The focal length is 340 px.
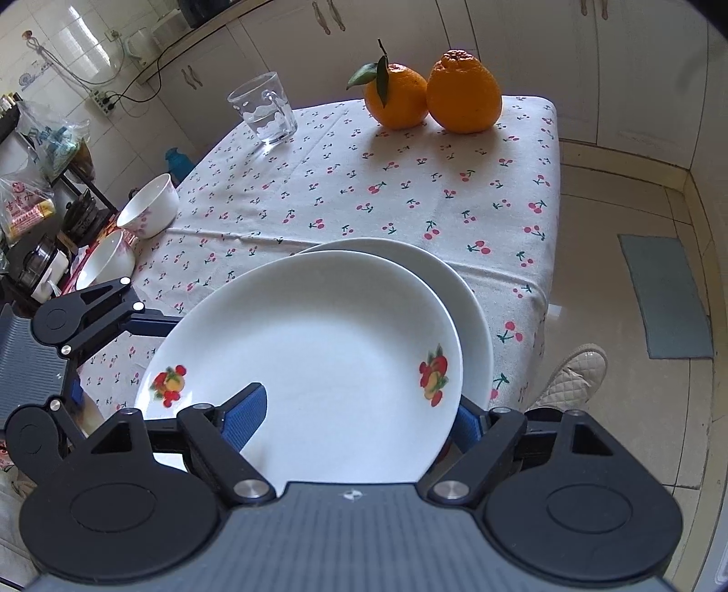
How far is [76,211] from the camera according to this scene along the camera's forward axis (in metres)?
1.11

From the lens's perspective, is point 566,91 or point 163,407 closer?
point 163,407

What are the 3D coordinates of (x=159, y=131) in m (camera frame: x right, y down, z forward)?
(-1.101, -1.036, 1.503)

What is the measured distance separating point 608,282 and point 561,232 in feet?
0.68

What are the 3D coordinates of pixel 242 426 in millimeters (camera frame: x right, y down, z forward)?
(-38, 39, 109)

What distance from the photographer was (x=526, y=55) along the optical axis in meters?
0.68

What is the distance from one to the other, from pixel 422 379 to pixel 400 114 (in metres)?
0.31

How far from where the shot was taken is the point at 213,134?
5.210 feet

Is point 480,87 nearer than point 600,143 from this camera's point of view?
Yes

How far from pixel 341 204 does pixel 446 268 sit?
0.17 m

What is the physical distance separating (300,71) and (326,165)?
1.06 meters

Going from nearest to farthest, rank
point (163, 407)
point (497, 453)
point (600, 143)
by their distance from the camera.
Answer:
point (497, 453), point (163, 407), point (600, 143)

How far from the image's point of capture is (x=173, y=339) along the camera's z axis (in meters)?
0.17

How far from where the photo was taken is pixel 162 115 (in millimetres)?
1475

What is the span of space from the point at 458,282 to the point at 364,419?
82 mm

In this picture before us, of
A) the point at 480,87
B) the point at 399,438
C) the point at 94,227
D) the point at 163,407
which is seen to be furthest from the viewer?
the point at 94,227

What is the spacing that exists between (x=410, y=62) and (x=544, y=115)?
0.85m

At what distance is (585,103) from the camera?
0.70 m

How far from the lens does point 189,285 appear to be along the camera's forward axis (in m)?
0.33

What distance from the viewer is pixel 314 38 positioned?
90.9 centimetres

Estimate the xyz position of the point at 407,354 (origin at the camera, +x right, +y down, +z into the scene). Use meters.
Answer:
(0.024, 0.018, 0.144)

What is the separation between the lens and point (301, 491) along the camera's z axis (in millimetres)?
55

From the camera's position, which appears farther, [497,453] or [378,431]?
[378,431]
